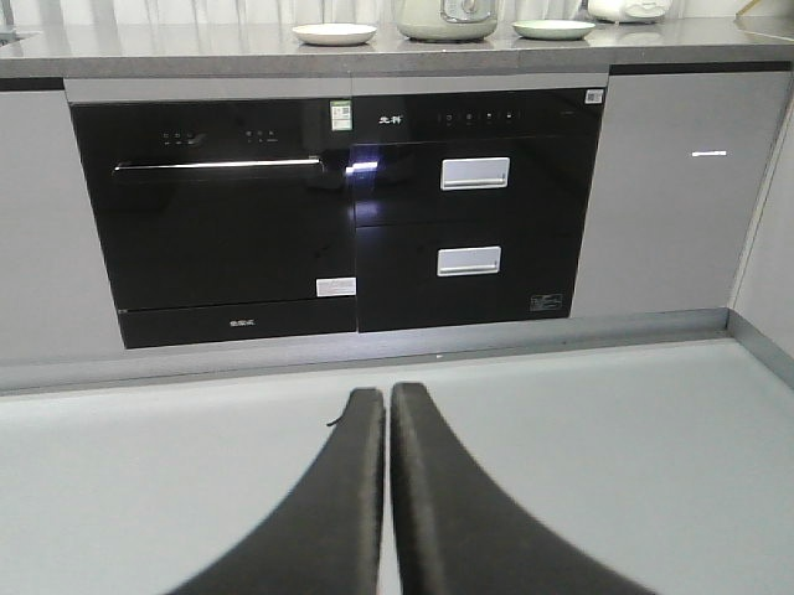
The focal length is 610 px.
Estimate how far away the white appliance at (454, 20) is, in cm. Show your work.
Real size: about 23.4 cm
Edge pixels: (395, 20), (496, 20)
Size in the image = 496 - 395 = 101 px
Distance from the camera = focal length * real size / size in the image = 610 * 23.4 / 101 = 141.3 cm
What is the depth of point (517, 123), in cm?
141.2
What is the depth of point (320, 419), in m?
1.477
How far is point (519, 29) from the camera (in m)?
1.469
